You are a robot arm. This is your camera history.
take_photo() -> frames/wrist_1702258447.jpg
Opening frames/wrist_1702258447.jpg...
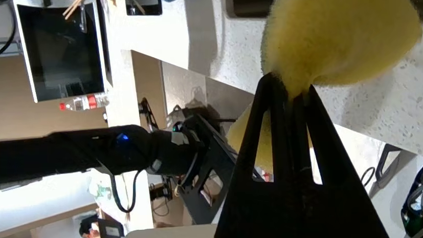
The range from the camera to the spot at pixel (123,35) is 1.088 m.
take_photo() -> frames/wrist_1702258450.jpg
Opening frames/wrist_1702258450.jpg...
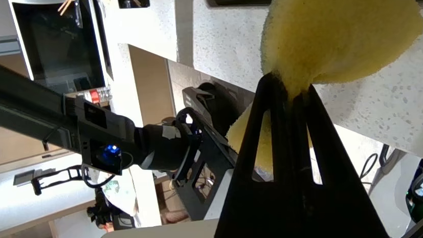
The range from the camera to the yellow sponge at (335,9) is 0.108 m.
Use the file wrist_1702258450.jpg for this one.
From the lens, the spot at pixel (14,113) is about 0.471 m away.
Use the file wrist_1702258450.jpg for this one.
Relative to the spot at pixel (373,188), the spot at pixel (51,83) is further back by 0.328 m.
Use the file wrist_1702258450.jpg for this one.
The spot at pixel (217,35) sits 0.445 m from the camera.
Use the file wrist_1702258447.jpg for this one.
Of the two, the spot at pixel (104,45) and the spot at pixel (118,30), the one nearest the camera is the spot at pixel (118,30).
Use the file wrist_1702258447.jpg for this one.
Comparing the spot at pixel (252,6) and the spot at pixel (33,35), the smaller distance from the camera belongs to the spot at pixel (252,6).
